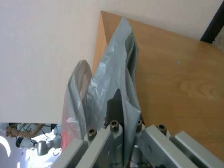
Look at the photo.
**Question:** Check which of the spot at pixel x=156, y=9 and the bag @ x=112, y=77 is farther from the camera. Tell me briefly.
**Answer:** The spot at pixel x=156, y=9 is further.

**Question:** Check which of the spot at pixel x=54, y=15 and the spot at pixel x=162, y=104 is farther from the camera. Tell me briefly.
**Answer:** The spot at pixel x=54, y=15 is further.

**Question:** Check which of the spot at pixel x=75, y=59 and the spot at pixel x=80, y=110 is farther from the camera. Tell me briefly.
**Answer:** The spot at pixel x=75, y=59 is further.

